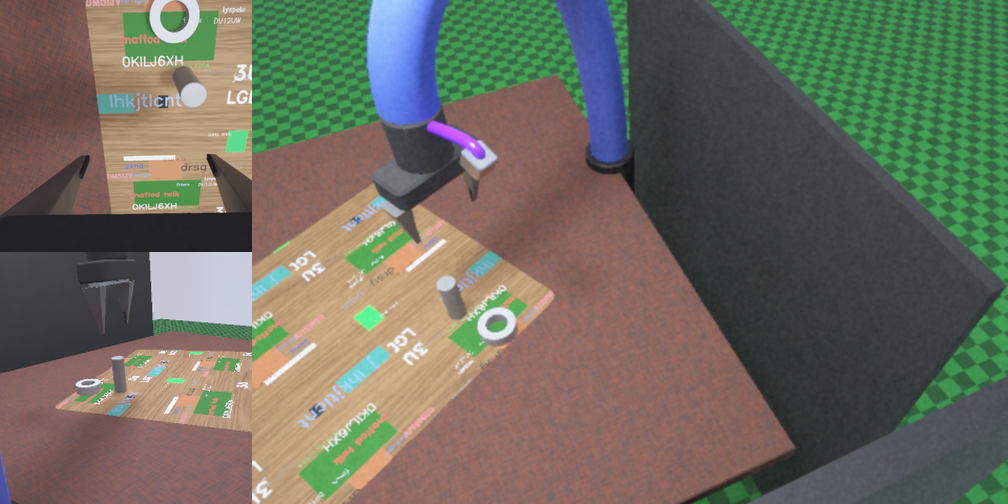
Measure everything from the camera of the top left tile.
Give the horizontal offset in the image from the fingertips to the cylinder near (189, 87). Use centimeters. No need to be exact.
About 4 cm to the right.
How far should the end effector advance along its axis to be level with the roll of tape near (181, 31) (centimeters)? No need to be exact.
13 cm in the pointing direction.
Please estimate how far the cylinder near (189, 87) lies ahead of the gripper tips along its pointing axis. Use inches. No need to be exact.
It's 3 in.
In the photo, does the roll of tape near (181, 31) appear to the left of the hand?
no
